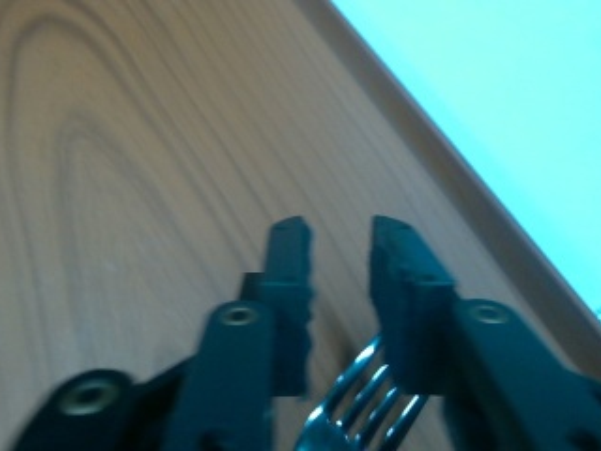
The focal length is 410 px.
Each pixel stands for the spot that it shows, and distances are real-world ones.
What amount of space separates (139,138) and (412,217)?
11.1cm

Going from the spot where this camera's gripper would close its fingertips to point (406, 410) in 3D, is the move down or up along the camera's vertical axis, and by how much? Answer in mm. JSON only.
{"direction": "down", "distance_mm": 42}

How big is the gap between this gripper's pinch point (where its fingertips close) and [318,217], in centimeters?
3.8

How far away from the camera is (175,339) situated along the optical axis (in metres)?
0.13

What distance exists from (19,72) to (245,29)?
10.2cm

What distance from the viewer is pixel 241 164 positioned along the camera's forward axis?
0.16m

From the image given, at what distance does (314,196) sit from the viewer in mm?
152

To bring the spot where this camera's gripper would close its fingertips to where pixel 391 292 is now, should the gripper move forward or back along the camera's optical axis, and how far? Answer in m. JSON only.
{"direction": "back", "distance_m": 0.028}

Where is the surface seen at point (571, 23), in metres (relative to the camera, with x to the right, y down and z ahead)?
(0.125, -0.093, 0.186)

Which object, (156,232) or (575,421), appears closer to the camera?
(575,421)

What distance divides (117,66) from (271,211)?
101 millimetres

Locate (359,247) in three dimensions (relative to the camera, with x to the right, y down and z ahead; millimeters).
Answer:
(21, 8, 144)

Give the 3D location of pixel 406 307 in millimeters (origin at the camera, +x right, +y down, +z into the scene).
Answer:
(20, 15, 77)

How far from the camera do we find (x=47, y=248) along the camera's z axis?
0.478 ft

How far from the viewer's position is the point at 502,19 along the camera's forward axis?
0.19 meters

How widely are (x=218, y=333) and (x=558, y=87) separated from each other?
180mm

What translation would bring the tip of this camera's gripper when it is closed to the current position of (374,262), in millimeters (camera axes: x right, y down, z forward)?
(9, 2, -15)

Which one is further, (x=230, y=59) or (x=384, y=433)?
(x=230, y=59)

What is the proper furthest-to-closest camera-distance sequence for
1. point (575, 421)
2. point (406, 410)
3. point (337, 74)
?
point (337, 74) → point (406, 410) → point (575, 421)

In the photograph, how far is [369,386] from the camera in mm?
122

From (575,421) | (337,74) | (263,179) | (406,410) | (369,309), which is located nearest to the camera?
(575,421)

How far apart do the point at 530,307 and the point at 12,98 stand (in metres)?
0.22

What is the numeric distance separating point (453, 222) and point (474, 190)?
1.3 cm

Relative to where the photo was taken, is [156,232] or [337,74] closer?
[156,232]

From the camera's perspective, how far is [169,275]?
14.1 cm

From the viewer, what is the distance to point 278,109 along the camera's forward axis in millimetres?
169

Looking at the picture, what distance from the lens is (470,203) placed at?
5.73 inches
